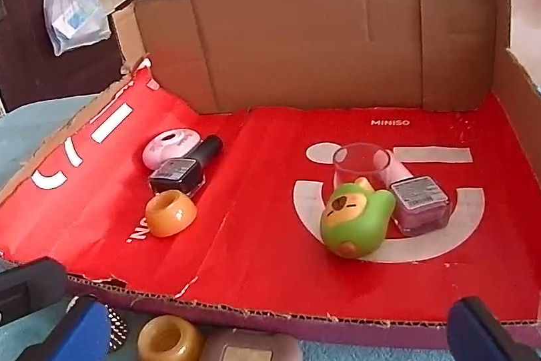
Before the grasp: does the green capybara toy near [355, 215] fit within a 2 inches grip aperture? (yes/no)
Yes.
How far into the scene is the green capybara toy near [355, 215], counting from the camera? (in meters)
0.22 meters.
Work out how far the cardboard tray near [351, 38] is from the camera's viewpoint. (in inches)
14 inches.
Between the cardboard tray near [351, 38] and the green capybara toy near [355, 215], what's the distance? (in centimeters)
20 centimeters.
